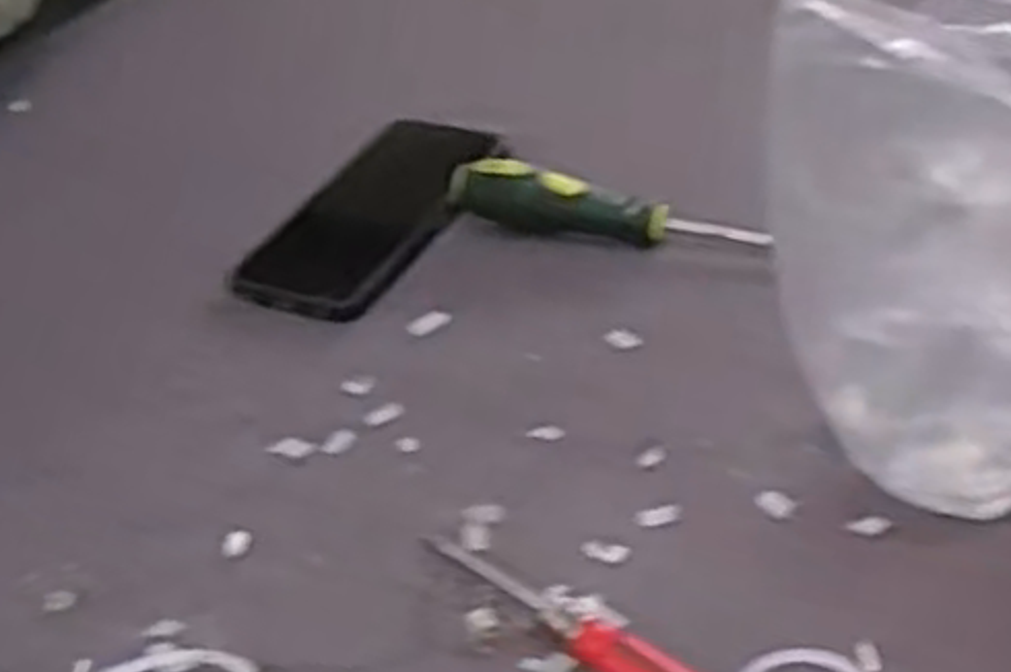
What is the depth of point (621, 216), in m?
0.642
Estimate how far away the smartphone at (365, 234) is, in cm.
68.8
